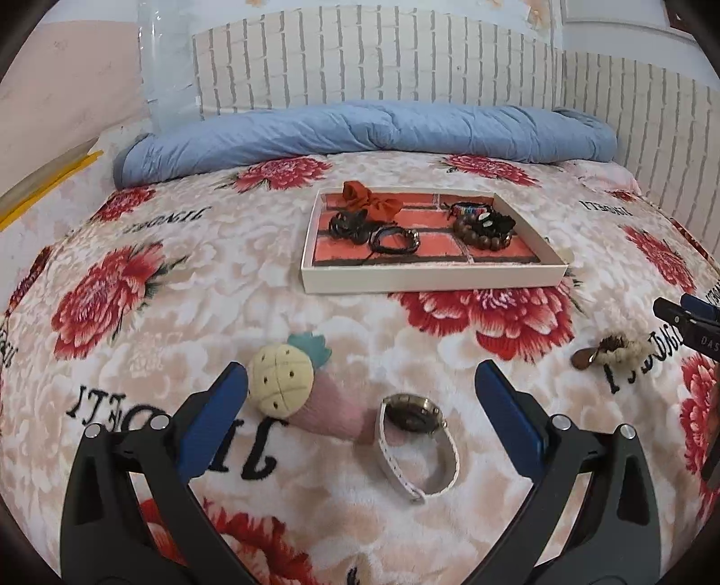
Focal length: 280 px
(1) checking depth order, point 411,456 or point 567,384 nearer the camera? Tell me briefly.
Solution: point 411,456
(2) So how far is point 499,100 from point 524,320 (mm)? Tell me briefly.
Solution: Looks like 1314mm.
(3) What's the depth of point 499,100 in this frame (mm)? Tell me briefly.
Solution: Depth: 1015mm.
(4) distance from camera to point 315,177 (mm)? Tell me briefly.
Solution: Depth: 612mm.
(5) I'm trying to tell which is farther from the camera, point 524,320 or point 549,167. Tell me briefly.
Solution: Point 549,167, I'd say.
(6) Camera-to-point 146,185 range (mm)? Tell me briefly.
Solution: Approximately 731mm.
